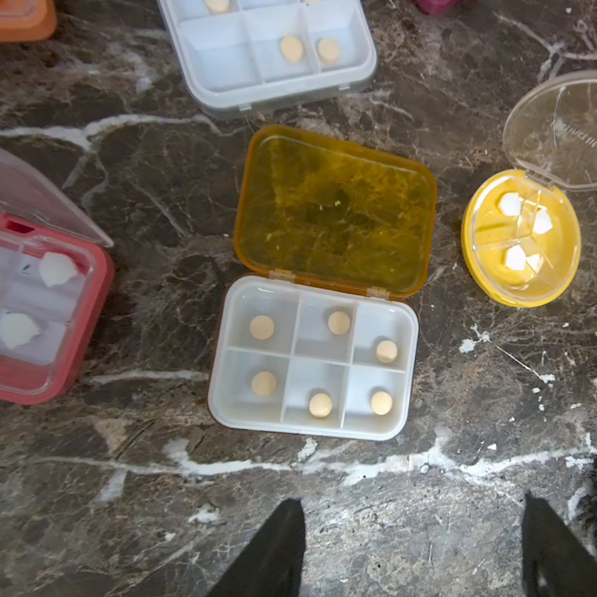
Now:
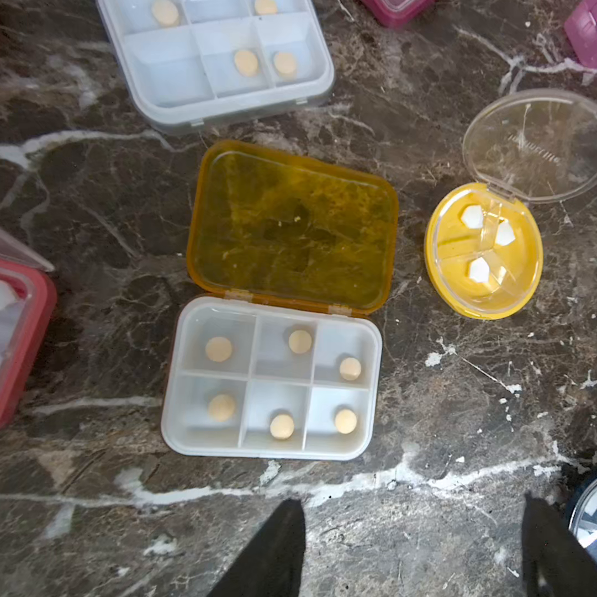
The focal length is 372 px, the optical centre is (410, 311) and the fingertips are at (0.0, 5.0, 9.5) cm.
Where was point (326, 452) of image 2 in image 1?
[362, 432]
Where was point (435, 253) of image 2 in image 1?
[473, 239]
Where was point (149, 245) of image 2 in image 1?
[198, 225]
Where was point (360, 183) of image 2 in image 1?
[399, 169]
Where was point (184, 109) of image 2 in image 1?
[233, 93]
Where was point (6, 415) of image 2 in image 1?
[68, 382]
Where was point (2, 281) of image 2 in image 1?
[65, 256]
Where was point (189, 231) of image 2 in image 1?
[236, 212]
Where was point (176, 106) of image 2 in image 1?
[226, 91]
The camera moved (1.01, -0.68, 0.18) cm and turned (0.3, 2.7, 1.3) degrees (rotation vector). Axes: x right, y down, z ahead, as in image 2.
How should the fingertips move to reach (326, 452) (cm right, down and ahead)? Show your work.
Same point in image 1: (362, 432)
Lens distortion: small
Corrected for the turn = (362, 432) rotated by (-0.3, -2.7, -1.3) degrees = (347, 436)
Shift in x = 347 - 326 = 21 px
Pixels from centre = 347 - 410 = -63 px
Depth = (focal length * move right - pixels from centre * move ahead) / shift = (372 * 1.01 - (-63) * 0.18) / 21 = (375.72 - (-11.34)) / 21 = 387.06 / 21 = 18.4 cm
Right of the camera ~ -4.1 cm
Down from the camera ~ 6.5 cm
From the fingertips = (right, down, depth) - fingertips = (-4.1, 6.5, 18.4) - (0.0, 5.0, 9.5) = (-4.1, 1.5, 8.9) cm
Between the fingers? no
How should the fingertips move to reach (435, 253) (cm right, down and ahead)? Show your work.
Same point in image 1: (473, 239)
Lens distortion: small
Corrected for the turn = (473, 239) rotated by (-0.3, -2.7, -1.3) degrees = (453, 240)
Shift in x = 453 - 435 = 18 px
Pixels from centre = 453 - 410 = 43 px
Depth = (focal length * move right - pixels from centre * move ahead) / shift = (372 * 1.01 - 43 * 0.18) / 18 = (375.72 - 7.74) / 18 = 367.98 / 18 = 20.4 cm
Right of the camera ~ 1.4 cm
Down from the camera ~ -3.0 cm
From the fingertips = (right, down, depth) - fingertips = (1.4, -3.0, 20.4) - (0.0, 5.0, 9.5) = (1.4, -8.0, 10.9) cm
Between the fingers? no
